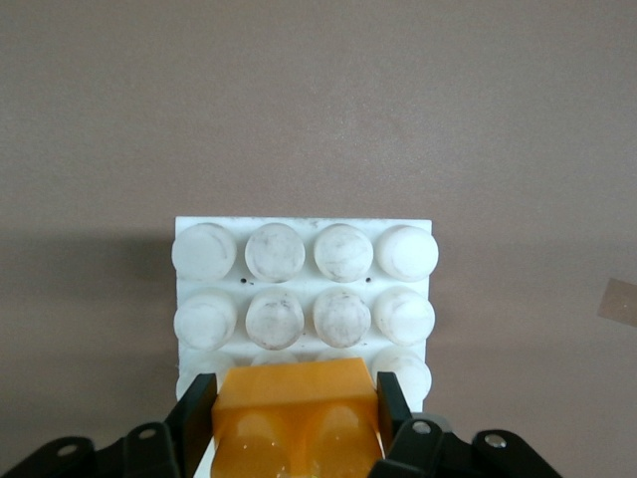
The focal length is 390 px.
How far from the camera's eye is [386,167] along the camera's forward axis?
19.9cm

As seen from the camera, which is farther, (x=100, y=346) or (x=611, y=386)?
(x=611, y=386)

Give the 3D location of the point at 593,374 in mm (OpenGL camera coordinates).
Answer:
(161, -78, -227)

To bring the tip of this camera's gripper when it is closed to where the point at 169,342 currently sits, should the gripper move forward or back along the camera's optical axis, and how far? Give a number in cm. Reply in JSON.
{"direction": "forward", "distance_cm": 3.2}

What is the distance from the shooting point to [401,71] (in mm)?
194

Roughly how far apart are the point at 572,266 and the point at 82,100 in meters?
0.270

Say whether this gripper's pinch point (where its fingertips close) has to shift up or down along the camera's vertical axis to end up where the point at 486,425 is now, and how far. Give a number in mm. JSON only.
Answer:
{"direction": "down", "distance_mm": 44}

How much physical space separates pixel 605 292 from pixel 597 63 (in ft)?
0.417

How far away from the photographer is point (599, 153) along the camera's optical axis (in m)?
0.211

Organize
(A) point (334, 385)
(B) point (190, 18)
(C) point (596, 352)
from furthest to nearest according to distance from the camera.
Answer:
(C) point (596, 352)
(B) point (190, 18)
(A) point (334, 385)

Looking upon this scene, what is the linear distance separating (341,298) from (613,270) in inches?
6.43

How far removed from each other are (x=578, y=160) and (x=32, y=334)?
0.299 metres

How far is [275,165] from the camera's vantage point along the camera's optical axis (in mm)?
192

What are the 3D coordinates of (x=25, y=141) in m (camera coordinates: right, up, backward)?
(-0.138, 0.047, -0.178)

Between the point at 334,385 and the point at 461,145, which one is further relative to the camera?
the point at 461,145

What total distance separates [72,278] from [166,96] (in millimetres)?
100

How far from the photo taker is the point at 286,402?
145mm

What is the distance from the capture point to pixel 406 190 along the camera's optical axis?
0.201m

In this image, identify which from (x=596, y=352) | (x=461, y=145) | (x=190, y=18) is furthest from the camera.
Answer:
(x=596, y=352)

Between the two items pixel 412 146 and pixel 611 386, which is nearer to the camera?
pixel 412 146

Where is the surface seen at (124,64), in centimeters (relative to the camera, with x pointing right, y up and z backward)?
(-9.2, 8.4, -17.9)

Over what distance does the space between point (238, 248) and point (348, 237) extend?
5.4 centimetres

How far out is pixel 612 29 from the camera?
20.4 cm

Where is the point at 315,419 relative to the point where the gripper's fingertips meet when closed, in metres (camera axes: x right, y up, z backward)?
(0.008, -0.003, 0.022)

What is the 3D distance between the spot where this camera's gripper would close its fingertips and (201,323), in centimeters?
5.2

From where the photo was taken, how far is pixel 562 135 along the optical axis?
20.8 centimetres

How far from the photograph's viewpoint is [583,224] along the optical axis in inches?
8.46
